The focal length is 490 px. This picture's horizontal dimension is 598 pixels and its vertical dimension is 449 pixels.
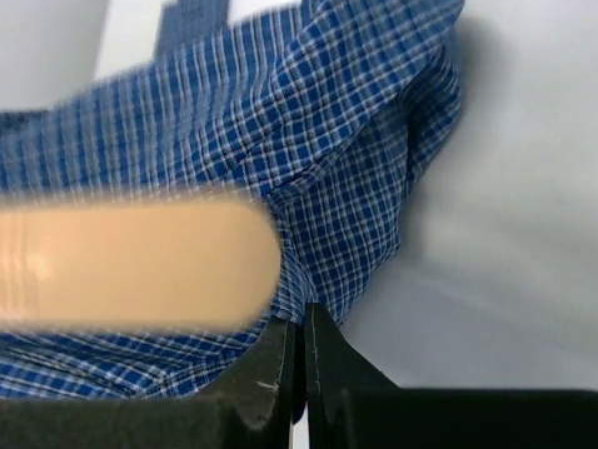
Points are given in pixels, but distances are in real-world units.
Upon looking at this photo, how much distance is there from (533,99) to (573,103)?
0.057 feet

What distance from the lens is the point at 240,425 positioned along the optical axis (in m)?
0.041

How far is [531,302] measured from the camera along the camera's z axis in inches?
8.17

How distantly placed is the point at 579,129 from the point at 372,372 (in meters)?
0.166

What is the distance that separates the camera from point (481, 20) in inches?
9.47

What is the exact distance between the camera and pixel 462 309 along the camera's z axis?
23.0 cm

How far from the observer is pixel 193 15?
44.8 cm

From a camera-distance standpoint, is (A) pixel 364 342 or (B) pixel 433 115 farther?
(A) pixel 364 342

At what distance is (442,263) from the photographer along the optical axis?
241 millimetres

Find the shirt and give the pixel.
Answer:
(275, 95)

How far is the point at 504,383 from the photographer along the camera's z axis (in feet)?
0.694

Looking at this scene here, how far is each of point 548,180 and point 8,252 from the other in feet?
0.660

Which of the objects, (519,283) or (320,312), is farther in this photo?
(519,283)

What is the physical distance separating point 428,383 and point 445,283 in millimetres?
50

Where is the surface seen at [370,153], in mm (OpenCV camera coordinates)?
(32, -32, 222)

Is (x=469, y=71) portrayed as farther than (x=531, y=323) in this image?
Yes

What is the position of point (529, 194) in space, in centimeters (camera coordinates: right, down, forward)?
(10.1, -1.3, 21.3)

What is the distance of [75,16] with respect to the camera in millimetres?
717
